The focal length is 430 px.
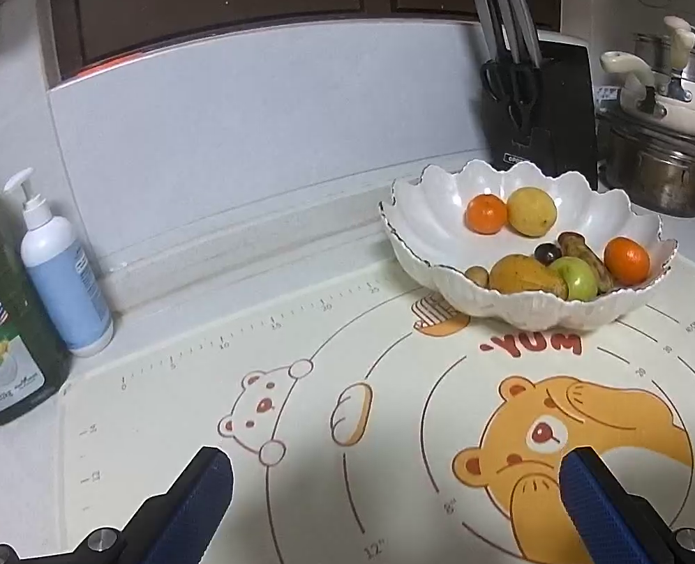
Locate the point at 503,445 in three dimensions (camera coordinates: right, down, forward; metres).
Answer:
(0.098, 0.103, 0.246)

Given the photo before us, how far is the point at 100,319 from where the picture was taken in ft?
1.21

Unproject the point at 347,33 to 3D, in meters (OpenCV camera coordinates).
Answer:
(-0.008, -0.278, 0.422)

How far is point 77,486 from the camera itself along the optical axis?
0.797ft

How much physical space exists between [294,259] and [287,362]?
16.4 cm

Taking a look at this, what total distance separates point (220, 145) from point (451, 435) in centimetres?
35.4

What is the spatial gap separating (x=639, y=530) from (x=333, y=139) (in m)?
0.48

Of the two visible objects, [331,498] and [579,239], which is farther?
[579,239]

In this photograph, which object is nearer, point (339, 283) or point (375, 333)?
point (375, 333)

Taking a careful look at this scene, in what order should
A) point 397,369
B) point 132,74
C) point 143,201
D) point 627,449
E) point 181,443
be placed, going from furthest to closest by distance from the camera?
point 143,201 → point 132,74 → point 397,369 → point 181,443 → point 627,449

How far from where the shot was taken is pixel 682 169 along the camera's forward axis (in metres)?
0.48

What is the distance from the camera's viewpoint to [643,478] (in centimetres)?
20.2

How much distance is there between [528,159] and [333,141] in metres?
0.24

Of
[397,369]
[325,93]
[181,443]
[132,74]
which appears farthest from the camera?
[325,93]

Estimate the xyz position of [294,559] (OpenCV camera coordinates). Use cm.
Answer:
(-3.3, 14.9, 19.7)

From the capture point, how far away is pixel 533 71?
1.366ft

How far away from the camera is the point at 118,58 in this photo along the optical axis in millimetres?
375

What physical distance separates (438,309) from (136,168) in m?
0.33

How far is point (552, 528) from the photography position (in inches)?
7.50

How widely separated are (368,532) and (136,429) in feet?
0.64

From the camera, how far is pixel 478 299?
0.973 ft

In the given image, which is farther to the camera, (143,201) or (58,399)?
(143,201)

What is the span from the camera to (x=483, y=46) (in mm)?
501
